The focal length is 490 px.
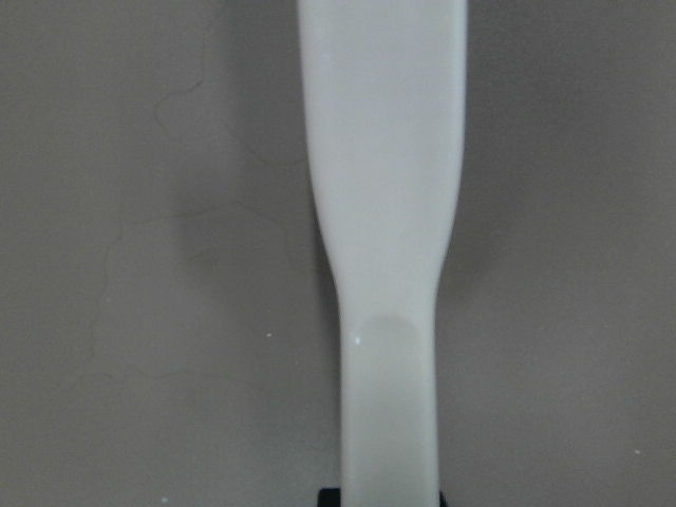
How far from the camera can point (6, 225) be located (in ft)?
0.684

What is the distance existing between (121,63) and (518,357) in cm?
20.5

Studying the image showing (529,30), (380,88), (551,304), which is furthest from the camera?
(551,304)

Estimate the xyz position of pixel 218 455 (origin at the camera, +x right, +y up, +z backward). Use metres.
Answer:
(-0.056, -0.095, -0.227)

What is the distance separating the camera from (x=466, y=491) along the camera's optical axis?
22.7 centimetres

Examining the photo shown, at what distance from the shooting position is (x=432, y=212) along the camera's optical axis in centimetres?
15.0

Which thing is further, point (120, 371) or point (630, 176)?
point (120, 371)

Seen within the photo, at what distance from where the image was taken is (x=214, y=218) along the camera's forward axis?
20.5cm

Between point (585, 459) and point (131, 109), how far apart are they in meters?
0.249

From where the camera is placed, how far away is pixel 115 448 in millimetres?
228

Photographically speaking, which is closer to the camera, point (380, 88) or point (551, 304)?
point (380, 88)

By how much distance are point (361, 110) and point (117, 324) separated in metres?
0.146

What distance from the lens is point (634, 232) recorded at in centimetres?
20.1

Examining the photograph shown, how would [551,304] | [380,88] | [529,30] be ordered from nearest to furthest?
[380,88] < [529,30] < [551,304]

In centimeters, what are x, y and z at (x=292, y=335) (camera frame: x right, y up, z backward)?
(-2.1, -3.7, -21.4)

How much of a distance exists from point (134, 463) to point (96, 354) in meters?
0.056

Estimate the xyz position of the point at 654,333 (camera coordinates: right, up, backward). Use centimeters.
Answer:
(13.5, -3.5, -20.9)

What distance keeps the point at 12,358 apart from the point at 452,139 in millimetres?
213

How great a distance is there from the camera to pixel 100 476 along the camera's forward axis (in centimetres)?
23.1

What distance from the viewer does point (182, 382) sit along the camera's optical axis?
0.722 feet

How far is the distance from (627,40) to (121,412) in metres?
0.264

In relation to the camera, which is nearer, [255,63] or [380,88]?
[380,88]

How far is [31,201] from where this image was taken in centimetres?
20.6
